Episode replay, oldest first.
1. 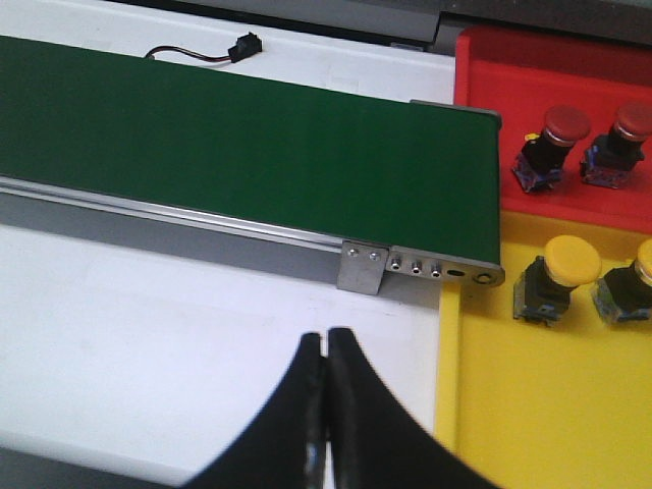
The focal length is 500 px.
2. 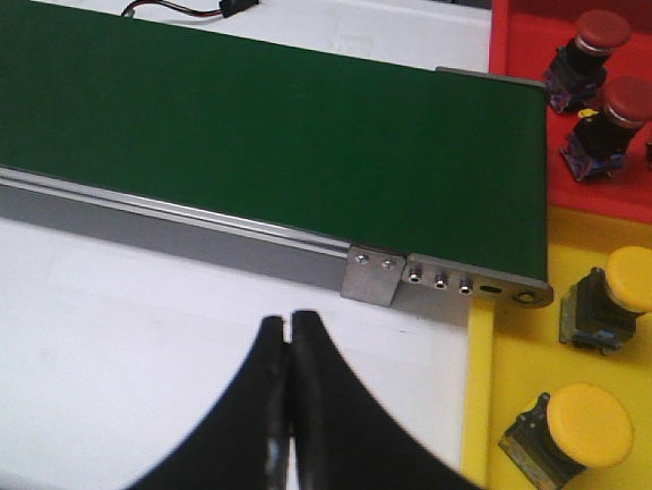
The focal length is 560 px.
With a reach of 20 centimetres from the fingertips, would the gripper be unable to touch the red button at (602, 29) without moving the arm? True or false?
true
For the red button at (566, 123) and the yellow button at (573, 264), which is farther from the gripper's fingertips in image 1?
the red button
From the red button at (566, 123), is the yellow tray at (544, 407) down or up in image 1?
down
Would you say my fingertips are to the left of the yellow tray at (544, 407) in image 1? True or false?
true
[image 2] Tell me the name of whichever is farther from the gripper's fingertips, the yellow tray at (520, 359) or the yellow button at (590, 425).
the yellow tray
